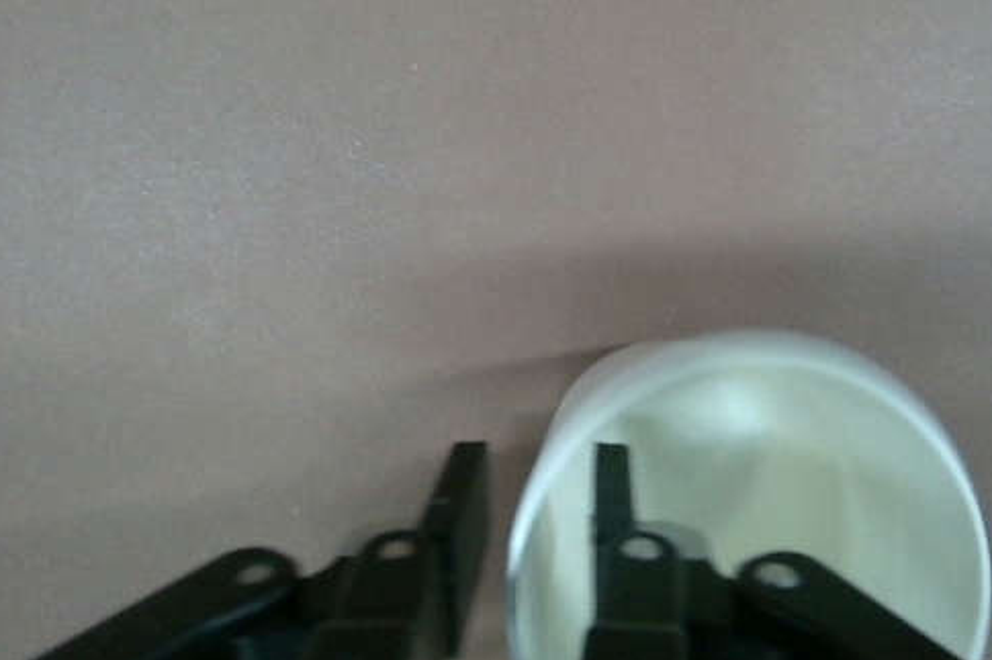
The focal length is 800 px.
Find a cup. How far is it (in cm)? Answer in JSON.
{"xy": [774, 440], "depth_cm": 18.8}
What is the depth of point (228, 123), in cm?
19.5
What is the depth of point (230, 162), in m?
0.195
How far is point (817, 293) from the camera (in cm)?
20.8
